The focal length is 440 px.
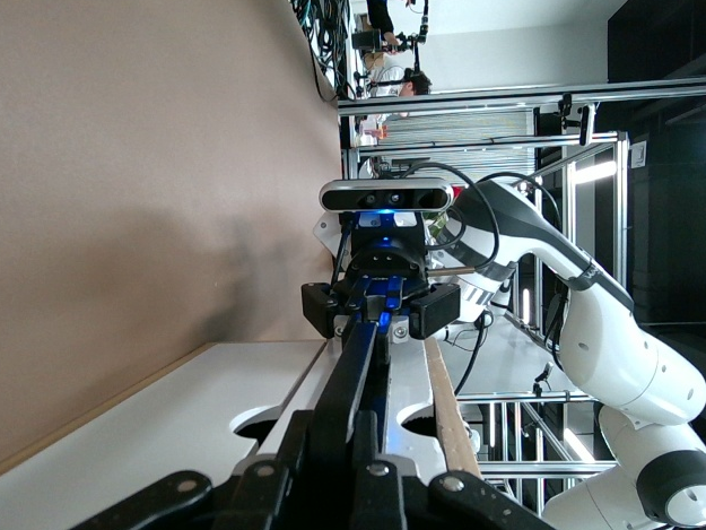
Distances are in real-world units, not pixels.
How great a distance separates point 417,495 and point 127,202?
11.61 inches

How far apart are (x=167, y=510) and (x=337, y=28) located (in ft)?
4.273

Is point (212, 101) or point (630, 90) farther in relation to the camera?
point (630, 90)

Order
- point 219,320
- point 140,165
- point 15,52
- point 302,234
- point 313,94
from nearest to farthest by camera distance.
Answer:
point 15,52, point 140,165, point 219,320, point 302,234, point 313,94

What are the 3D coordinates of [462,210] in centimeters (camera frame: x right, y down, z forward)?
(12.2, -6.0, 48.7)

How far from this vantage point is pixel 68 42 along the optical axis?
26.8cm

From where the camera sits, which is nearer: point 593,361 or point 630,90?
point 593,361

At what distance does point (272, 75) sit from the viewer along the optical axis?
27.63 inches

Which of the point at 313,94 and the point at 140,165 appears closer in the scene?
the point at 140,165

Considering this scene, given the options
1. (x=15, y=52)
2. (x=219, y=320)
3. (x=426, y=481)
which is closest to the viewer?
(x=426, y=481)

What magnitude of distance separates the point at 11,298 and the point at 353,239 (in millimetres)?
236

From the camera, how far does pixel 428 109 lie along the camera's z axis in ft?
4.537

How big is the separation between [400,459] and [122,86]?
1.044 ft

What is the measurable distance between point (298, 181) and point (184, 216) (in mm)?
464

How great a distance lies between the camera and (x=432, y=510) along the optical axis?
0.348 feet

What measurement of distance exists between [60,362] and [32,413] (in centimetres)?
3.0

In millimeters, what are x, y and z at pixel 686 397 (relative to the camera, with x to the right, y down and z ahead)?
(391, 155, 502)

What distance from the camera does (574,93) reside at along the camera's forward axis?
4.262 feet

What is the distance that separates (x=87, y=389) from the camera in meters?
0.265

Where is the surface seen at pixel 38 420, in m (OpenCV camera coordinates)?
(-0.164, 0.081, 0.228)

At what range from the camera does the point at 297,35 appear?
2.928 feet

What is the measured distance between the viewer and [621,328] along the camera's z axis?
0.493 meters

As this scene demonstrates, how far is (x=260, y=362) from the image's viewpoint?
12.79 inches
